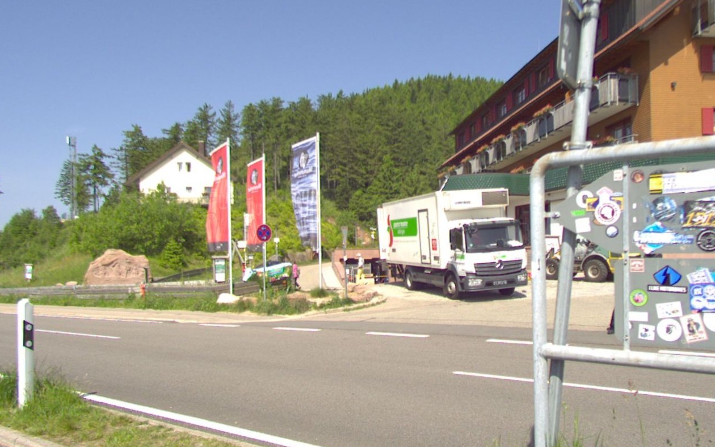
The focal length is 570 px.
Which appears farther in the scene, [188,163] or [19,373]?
[188,163]

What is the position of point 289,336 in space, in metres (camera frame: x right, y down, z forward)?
(-1.57, 2.55, 13.13)

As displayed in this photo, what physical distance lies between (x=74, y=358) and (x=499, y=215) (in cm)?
1445

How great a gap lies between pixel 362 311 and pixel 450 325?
5.05 metres

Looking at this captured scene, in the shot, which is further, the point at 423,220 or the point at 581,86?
the point at 423,220

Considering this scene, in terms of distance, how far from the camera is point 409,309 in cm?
1839

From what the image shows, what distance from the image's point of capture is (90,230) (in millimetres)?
43074

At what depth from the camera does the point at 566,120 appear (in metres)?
2.34

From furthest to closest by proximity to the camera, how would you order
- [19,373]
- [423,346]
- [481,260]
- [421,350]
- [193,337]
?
[481,260], [193,337], [423,346], [421,350], [19,373]

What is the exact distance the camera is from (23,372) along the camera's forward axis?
8.41 meters

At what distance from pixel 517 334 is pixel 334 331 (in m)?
4.49

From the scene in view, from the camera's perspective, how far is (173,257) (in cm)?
4291

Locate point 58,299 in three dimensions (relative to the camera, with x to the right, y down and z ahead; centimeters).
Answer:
(-1493, 374, 2877)

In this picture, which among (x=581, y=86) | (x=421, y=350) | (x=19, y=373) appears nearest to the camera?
(x=581, y=86)

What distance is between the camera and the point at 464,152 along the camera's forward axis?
5174 centimetres

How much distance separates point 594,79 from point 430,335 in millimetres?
10311

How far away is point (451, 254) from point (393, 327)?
17.9 ft

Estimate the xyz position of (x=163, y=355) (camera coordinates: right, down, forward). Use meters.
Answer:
(-3.40, 2.26, 9.98)

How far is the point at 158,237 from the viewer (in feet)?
139

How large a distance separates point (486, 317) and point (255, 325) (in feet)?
23.0

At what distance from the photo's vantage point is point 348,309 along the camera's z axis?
18.6m

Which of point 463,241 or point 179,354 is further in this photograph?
point 463,241

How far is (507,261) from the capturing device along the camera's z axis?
716 inches
